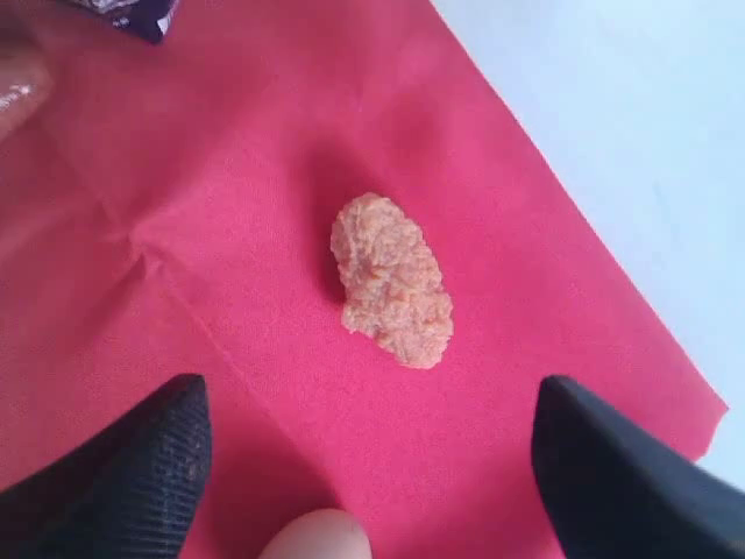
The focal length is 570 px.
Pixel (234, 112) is 0.0 in above the table.
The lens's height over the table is 9.2 in.
